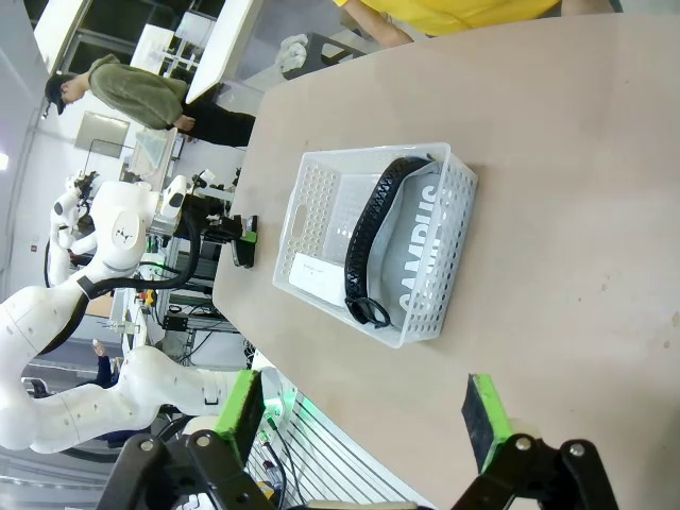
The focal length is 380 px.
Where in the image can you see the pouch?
[415,255]

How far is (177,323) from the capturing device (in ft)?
7.194

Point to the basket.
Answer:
(315, 197)

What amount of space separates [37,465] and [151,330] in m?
1.854

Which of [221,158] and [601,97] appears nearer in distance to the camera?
[601,97]

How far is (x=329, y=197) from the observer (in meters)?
0.613

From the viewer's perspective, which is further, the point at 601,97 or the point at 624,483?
the point at 601,97

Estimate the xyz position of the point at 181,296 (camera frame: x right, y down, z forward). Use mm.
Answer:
(-1082, 221, 2441)

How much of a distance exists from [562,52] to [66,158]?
6269 millimetres

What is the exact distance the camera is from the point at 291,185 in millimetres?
743

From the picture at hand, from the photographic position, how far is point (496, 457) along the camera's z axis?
8.9cm

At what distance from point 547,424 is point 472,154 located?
12.04 inches

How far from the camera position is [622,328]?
0.266m

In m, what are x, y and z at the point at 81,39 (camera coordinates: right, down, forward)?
(-4.147, -3.584, 4.365)

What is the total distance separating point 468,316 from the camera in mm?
398

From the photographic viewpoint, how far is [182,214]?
0.724 m

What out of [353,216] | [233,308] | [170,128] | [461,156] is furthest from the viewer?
[170,128]

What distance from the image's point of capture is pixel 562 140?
1.087ft

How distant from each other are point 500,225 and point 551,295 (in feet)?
0.312
